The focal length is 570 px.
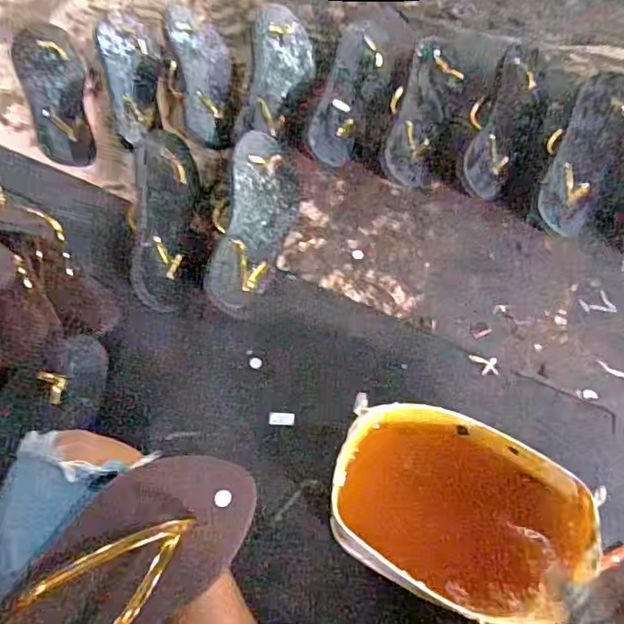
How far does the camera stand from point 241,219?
63.9 centimetres

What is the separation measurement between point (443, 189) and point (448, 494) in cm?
39.3

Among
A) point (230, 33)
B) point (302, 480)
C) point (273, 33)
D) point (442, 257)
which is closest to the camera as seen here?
point (302, 480)

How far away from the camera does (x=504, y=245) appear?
0.67m

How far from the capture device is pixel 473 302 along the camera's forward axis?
63.9 centimetres

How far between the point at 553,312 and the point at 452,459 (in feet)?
0.84

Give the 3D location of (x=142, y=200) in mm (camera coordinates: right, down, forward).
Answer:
(-192, -126, 639)

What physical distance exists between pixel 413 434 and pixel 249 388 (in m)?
0.20

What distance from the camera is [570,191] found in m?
0.66

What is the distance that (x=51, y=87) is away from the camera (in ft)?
2.54

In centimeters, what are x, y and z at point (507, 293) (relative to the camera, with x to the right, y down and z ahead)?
(22.2, -2.1, 64.2)

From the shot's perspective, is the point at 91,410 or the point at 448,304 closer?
the point at 91,410

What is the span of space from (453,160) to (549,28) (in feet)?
1.08

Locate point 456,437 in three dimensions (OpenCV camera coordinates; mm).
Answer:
(118, 102, 461)

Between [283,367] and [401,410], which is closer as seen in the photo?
[401,410]

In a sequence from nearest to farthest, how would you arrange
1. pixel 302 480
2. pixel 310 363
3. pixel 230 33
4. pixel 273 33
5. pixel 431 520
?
pixel 431 520 < pixel 302 480 < pixel 310 363 < pixel 273 33 < pixel 230 33

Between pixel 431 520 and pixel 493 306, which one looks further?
pixel 493 306

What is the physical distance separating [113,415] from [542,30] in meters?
0.80

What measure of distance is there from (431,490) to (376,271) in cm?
28.4

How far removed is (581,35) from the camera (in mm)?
831

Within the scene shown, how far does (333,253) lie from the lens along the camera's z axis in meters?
0.68

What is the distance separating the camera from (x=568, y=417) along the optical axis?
569mm

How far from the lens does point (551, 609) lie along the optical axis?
1.265 feet
